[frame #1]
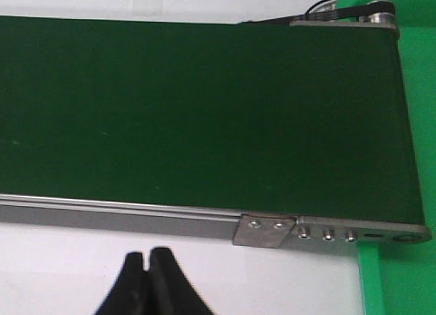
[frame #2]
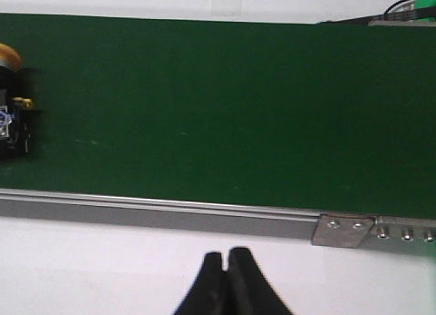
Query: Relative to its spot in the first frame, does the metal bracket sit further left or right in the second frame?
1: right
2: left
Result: 1
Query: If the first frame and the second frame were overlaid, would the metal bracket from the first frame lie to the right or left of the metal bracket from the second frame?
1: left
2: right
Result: 1
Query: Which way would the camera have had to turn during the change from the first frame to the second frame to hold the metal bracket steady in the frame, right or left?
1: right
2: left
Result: 1
